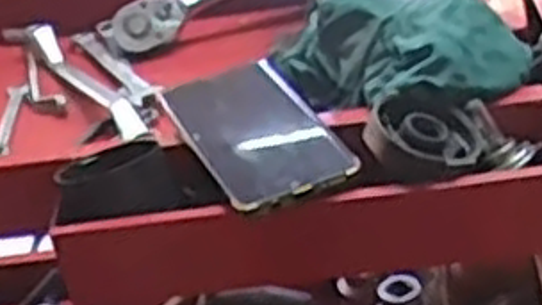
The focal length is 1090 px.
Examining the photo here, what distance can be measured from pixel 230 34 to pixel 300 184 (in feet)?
1.201

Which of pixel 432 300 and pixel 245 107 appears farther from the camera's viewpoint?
pixel 432 300

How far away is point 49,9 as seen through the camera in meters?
0.995

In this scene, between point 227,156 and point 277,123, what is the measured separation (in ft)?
0.137

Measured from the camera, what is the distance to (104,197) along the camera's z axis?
64.8 centimetres

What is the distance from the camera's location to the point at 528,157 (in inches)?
25.46

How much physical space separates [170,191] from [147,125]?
14.9 centimetres

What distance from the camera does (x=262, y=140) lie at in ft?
2.116

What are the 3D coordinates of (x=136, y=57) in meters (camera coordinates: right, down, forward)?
(-0.111, -0.078, 0.915)

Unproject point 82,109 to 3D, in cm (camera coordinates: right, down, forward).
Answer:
(-14.5, -3.3, 85.5)

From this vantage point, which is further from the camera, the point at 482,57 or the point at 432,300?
the point at 432,300

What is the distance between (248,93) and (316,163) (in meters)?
0.096

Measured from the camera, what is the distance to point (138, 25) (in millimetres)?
907

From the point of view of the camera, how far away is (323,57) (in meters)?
0.720

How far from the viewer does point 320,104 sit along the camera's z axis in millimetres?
724

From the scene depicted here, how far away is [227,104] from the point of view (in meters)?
0.683

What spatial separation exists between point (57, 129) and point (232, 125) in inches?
8.58

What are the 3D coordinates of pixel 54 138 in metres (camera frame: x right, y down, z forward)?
(-0.160, -0.010, 0.819)

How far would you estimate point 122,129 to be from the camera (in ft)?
2.593

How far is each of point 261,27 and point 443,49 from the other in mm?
320
